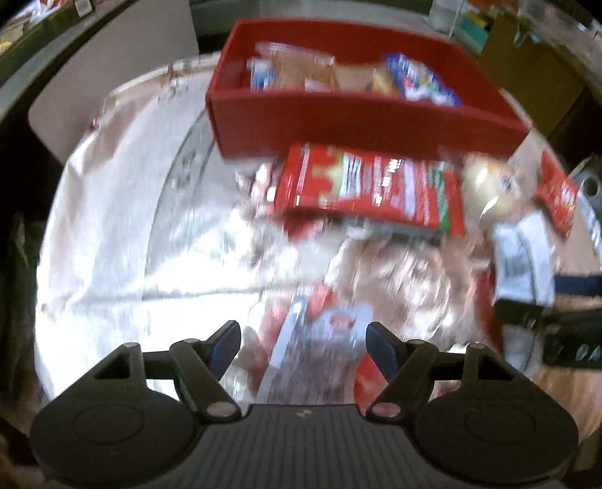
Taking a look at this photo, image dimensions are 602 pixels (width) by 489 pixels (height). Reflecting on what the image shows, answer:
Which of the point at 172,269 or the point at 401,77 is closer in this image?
the point at 172,269

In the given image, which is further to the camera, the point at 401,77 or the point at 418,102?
the point at 401,77

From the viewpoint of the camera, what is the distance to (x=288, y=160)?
0.636 feet

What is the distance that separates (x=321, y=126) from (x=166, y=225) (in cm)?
13.9

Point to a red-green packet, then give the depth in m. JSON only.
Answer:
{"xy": [373, 192], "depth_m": 0.182}

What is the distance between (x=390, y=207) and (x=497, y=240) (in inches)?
3.62

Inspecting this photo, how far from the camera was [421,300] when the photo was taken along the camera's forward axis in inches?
7.32

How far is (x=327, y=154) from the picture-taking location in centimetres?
19.6

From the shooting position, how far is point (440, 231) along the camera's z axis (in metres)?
0.179

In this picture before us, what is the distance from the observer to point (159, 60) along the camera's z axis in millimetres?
377

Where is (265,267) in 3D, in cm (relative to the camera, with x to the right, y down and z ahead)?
(-2.5, 0.4, 18.9)

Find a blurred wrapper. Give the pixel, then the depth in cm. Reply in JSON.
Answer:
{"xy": [320, 339], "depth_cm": 16.5}

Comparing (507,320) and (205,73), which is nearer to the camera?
(507,320)

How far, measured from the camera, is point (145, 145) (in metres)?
0.228

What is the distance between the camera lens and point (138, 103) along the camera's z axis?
9.58 inches

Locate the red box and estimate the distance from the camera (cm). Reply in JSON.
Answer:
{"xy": [354, 124], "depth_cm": 18.9}

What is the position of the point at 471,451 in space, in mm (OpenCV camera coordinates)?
(35, 40, 40)

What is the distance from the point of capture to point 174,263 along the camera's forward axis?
0.186 meters

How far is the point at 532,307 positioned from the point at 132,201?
1.001ft

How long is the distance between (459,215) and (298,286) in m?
0.127
